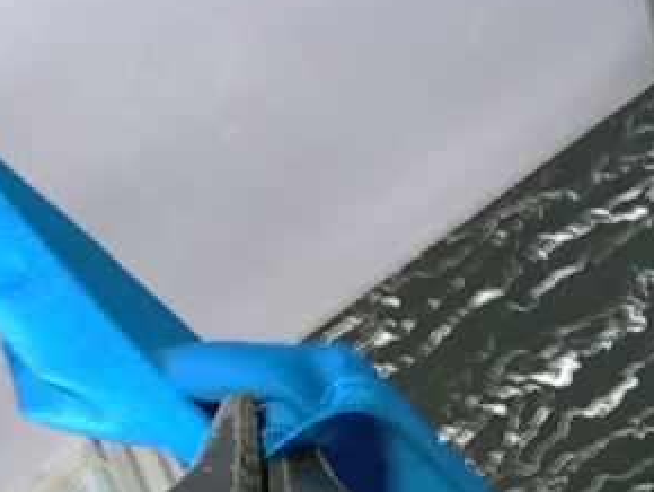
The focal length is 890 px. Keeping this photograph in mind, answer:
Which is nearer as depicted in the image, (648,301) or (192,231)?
(648,301)

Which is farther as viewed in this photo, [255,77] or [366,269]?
[366,269]

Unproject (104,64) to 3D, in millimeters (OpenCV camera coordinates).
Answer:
(-200, -162, 792)

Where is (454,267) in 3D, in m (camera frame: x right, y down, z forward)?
(0.129, 0.023, 0.917)

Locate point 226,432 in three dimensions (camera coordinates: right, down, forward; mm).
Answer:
(-14, 27, 124)

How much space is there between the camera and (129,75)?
2.643ft

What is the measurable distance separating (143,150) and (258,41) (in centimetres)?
14.9

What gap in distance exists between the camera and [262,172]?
0.91m

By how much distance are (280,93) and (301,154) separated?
0.07m

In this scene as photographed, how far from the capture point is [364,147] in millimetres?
947

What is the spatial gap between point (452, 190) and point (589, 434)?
37.2 centimetres

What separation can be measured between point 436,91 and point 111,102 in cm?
34.6

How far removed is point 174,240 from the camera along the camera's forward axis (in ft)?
2.95

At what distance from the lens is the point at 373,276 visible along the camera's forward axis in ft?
3.15

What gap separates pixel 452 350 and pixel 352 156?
0.783 feet

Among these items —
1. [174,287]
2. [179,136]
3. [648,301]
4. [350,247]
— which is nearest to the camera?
[648,301]

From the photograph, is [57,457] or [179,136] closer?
[179,136]

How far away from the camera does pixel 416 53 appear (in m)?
0.93

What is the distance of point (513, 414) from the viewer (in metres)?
0.76

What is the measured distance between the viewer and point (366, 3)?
0.88m

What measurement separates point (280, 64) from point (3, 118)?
0.27m

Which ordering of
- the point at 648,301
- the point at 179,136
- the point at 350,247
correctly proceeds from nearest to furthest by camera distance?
1. the point at 648,301
2. the point at 179,136
3. the point at 350,247

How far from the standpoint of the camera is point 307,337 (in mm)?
941
